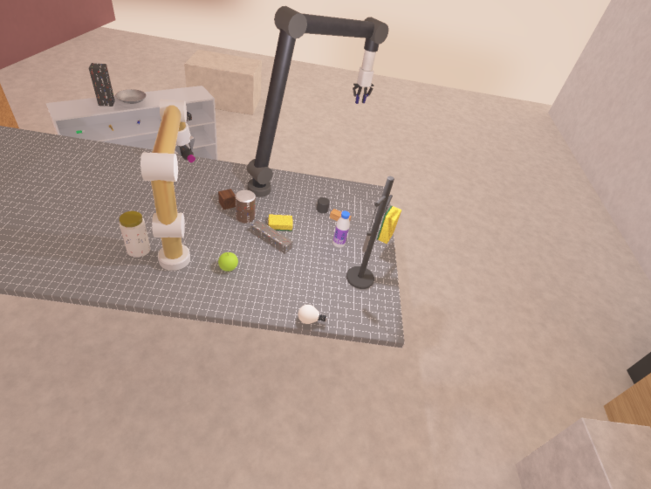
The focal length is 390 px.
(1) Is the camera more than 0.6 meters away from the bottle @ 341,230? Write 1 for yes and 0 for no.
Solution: 1
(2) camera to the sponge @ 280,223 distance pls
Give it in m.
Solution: Roughly 1.49 meters
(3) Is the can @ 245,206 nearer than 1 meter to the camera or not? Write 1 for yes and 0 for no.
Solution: 0
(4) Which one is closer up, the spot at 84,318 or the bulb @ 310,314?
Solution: The bulb @ 310,314
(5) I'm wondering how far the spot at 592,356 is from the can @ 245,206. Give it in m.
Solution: Roughly 2.21 meters
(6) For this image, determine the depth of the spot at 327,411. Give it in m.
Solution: Roughly 1.84 meters
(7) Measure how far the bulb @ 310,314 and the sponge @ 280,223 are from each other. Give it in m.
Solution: Roughly 0.45 meters
